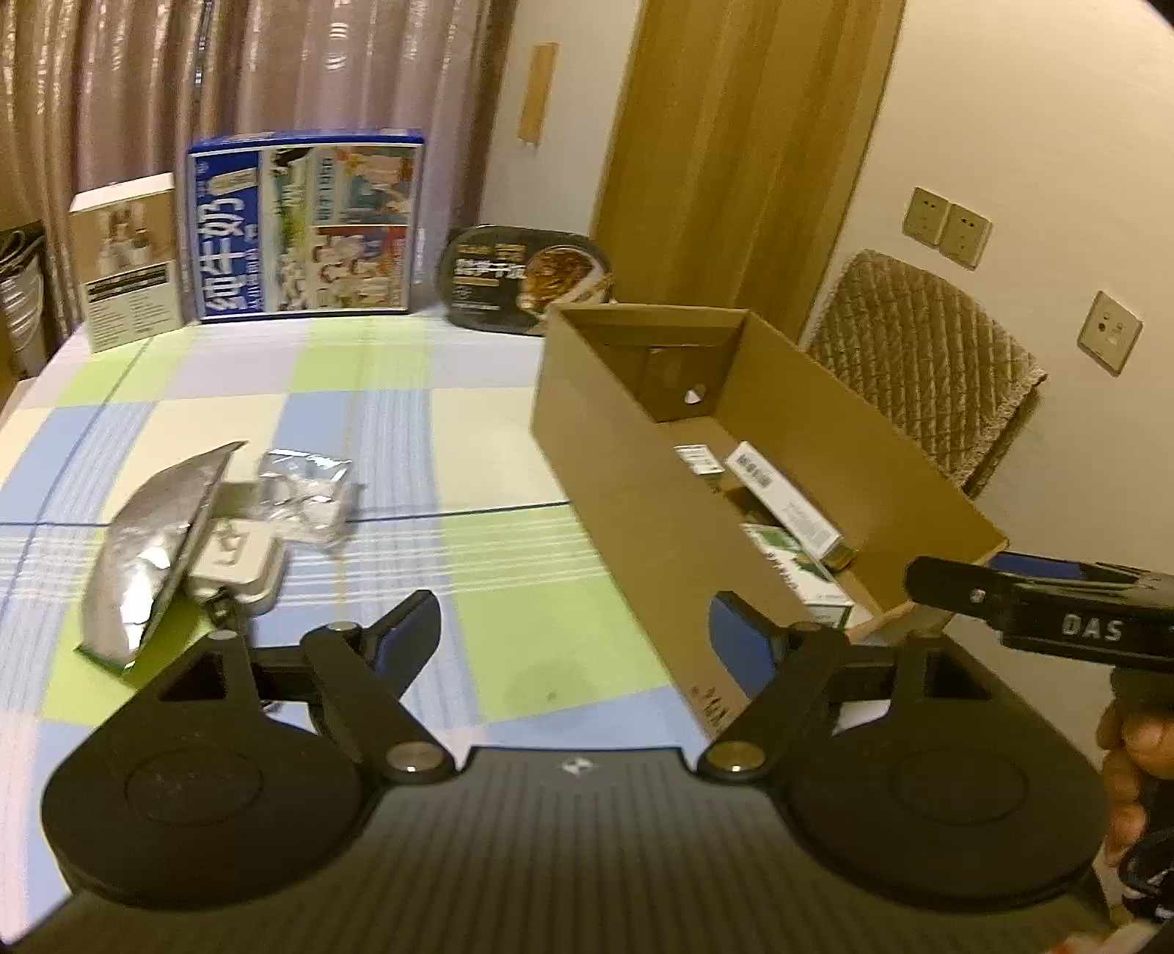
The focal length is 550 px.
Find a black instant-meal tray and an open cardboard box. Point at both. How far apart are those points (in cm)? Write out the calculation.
Black instant-meal tray: at (524, 275), depth ~ 62.2 cm
Open cardboard box: at (630, 471), depth ~ 33.7 cm
Gap across the image ~ 24.8 cm
Depth gap = 62.2 - 33.7 = 28.5 cm
Total distance = sqrt(gap across the image**2 + depth gap**2) = sqrt(24.8**2 + 28.5**2) = 37.8 cm
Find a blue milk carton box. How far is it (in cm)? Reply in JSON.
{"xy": [303, 227], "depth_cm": 52.6}
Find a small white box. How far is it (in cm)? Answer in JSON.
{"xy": [128, 264], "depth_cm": 43.6}
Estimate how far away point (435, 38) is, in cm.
106.5
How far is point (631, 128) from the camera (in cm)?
67.3
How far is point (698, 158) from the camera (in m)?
0.732
